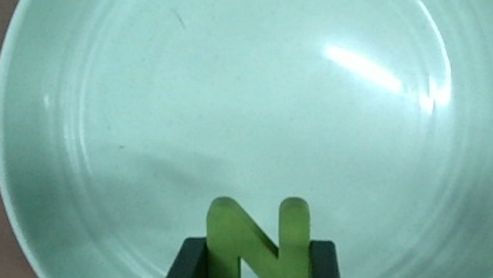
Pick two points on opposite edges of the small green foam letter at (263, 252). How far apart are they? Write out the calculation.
True span: about 2.8 cm
Edge pixels: (209, 252), (308, 252)
Span in pixels = 308 - 209 = 99 px
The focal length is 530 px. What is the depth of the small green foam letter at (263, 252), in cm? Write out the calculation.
Distance = focal length * true span / span in pixels = 530 * 2.8 / 99 = 15.0 cm
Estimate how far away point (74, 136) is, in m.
0.182
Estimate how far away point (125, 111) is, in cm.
19.0
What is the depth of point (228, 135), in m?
0.199
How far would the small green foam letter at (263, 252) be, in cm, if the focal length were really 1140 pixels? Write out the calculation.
Distance = focal length * true span / span in pixels = 1140 * 2.8 / 99 = 32.2 cm
